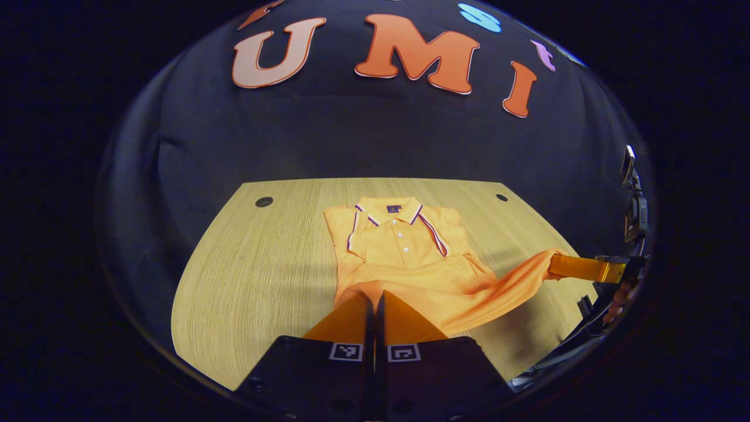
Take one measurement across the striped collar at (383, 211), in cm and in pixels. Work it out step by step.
Physical size: about 13.8 cm
Opposite edges: (361, 211), (419, 211)
Size in pixels = 419 - 361 = 58 px
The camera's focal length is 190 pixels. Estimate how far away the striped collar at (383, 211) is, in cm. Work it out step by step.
Distance from the camera = focal length * physical size / size in pixels = 190 * 13.8 / 58 = 45.2 cm
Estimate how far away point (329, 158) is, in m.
0.567
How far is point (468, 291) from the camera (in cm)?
26.5
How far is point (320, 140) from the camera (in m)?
0.521
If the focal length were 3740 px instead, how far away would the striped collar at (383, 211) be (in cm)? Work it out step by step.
Distance from the camera = focal length * physical size / size in pixels = 3740 * 13.8 / 58 = 889.9 cm
